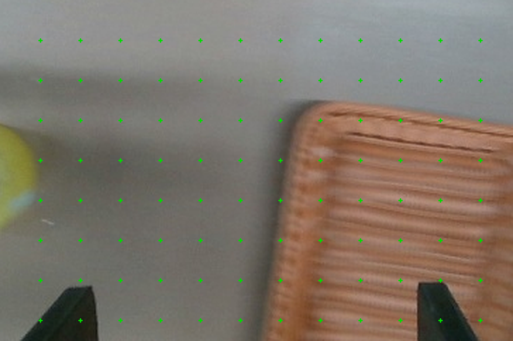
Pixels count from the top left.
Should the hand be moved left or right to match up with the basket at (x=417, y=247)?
right
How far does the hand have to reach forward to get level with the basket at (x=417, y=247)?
36.6cm
